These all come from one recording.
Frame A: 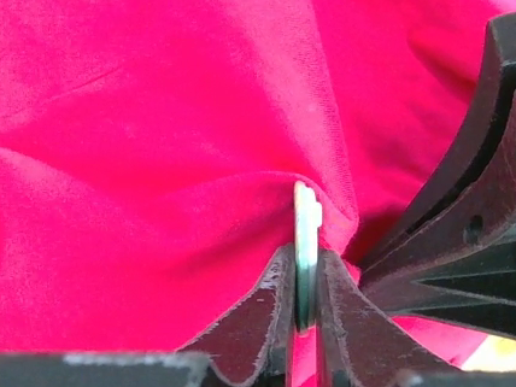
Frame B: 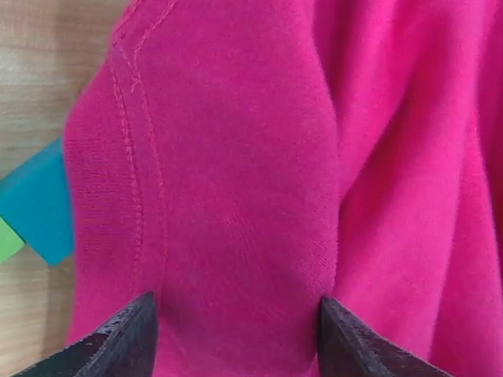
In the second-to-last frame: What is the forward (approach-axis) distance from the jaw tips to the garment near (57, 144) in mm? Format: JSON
{"answer_mm": 42}
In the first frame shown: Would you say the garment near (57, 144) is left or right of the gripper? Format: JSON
{"answer": "left"}
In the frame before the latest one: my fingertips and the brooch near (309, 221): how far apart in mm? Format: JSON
{"answer_mm": 14}
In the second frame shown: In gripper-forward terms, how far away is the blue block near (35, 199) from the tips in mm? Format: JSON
{"answer_mm": 15}
